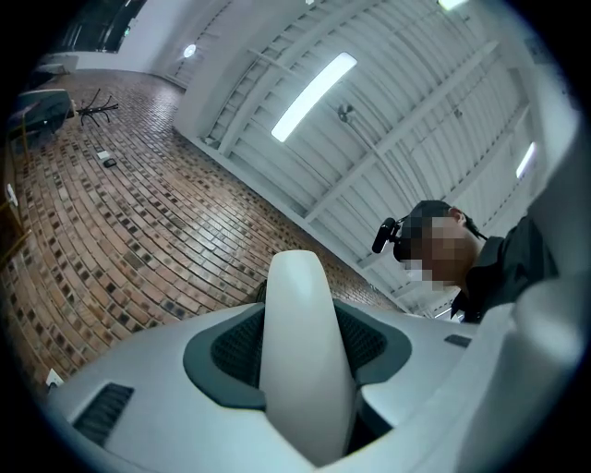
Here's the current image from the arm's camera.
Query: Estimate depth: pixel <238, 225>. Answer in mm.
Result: 1103 mm
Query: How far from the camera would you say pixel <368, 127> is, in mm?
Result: 1386 mm
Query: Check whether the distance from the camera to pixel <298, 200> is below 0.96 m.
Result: no
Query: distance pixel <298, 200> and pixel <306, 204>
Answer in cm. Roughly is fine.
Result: 13 cm
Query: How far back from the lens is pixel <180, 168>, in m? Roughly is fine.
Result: 0.96 m
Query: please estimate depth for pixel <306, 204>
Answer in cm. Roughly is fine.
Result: 212 cm
